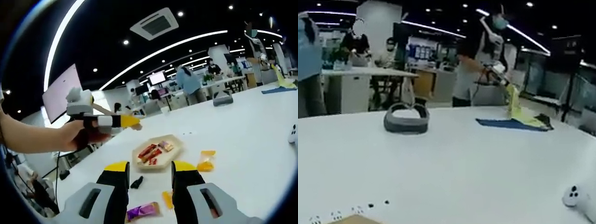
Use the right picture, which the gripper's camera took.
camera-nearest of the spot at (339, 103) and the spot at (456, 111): spot at (456, 111)
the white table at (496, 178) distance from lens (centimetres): 53
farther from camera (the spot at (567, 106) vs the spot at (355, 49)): spot at (355, 49)
